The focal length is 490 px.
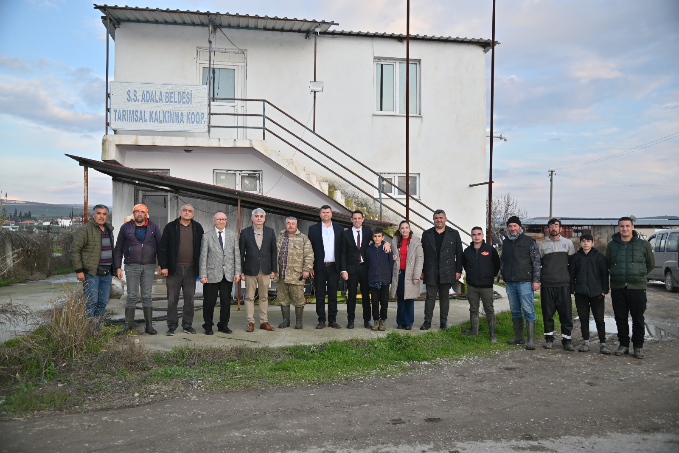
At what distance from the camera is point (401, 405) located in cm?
486

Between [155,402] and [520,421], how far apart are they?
137 inches

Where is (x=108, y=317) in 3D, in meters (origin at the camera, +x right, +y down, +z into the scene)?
(-3.49, 1.36, 7.43)

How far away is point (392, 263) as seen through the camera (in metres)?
8.16

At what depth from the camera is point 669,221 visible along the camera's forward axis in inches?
1887

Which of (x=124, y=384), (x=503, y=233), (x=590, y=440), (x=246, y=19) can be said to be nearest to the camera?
(x=590, y=440)

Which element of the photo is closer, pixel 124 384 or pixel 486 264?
pixel 124 384

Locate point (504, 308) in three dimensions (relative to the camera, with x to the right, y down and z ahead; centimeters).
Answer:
(359, 178, 1070)

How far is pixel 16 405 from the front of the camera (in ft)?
15.2

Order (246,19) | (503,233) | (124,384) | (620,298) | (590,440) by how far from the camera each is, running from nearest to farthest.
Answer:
(590,440) → (124,384) → (620,298) → (246,19) → (503,233)

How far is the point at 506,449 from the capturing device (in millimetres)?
3857

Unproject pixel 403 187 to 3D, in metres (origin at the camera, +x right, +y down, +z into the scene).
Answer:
(1.74, -1.07, 13.47)

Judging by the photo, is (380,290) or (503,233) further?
(503,233)

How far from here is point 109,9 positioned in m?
11.0

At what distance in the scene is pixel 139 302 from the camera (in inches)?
414

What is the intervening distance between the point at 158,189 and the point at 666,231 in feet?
51.4

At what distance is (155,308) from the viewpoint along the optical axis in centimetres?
950

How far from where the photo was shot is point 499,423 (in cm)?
441

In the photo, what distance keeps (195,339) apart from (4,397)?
2646 millimetres

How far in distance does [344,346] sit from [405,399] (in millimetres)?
1957

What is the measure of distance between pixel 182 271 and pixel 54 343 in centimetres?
218

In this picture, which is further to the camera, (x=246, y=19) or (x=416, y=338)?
(x=246, y=19)

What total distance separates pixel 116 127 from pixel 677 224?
5236cm
